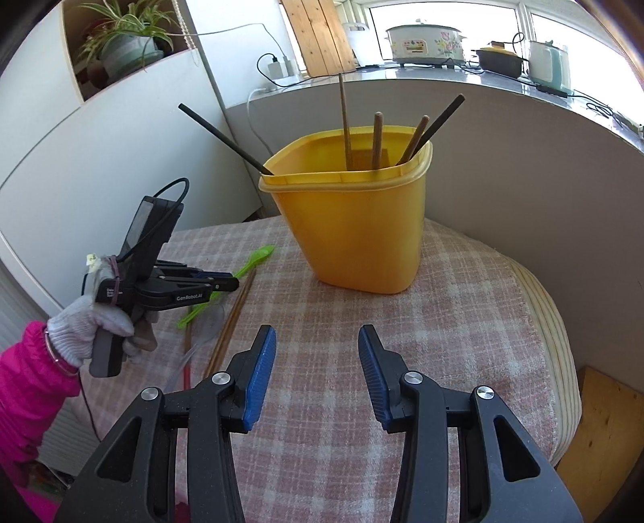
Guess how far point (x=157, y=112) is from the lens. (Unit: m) 0.390
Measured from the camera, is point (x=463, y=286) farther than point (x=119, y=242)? No.
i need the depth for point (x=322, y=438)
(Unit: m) 0.168
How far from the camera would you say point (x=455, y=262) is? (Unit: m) 0.247
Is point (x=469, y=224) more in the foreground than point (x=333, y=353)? No.
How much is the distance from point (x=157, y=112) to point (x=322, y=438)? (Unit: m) 0.648
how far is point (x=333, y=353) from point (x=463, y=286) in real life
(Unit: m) 0.150
